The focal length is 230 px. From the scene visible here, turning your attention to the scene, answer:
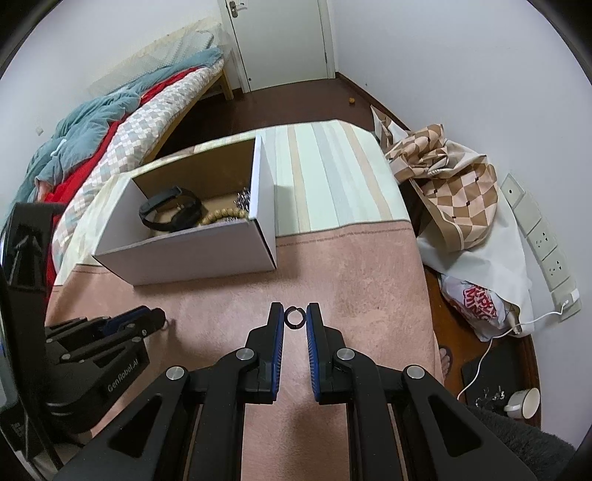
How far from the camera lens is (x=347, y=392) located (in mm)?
62

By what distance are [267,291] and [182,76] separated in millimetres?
1525

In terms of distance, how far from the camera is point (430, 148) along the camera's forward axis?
0.512m

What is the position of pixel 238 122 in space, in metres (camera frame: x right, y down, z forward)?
(-0.400, -0.913, 1.401)

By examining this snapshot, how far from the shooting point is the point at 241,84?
5.695 ft

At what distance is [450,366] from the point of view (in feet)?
1.489

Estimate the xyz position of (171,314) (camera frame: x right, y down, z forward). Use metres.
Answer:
(-0.118, 0.061, 0.191)

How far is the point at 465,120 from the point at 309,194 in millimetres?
753

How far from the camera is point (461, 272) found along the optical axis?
47.4 cm

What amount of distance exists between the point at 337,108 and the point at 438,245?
123.8cm

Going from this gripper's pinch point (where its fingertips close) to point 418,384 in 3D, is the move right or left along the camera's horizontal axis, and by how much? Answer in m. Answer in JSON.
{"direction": "right", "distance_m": 0.038}

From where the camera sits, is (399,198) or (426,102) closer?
(399,198)

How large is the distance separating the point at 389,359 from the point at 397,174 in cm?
48.8

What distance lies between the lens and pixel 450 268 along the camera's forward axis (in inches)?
20.39

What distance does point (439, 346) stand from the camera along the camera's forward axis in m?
0.496

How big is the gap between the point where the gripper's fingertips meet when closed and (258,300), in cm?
6.8

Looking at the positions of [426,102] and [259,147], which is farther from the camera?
[426,102]

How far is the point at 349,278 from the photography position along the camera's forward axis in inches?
7.38

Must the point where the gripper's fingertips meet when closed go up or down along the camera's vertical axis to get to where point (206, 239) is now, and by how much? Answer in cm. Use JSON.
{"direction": "up", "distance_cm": 4.5}

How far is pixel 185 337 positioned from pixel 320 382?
0.520 ft

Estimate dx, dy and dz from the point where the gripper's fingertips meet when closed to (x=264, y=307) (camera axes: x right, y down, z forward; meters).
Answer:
(-0.026, 0.010, 0.056)

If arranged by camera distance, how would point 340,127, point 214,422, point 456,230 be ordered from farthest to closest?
point 456,230, point 340,127, point 214,422

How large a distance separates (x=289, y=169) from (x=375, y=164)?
0.109 meters

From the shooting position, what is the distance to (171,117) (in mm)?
681

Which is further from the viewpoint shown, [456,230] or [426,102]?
[426,102]

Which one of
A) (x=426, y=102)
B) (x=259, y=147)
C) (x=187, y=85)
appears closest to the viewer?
(x=259, y=147)

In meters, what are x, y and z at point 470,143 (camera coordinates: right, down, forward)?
(0.611, -0.374, 0.547)
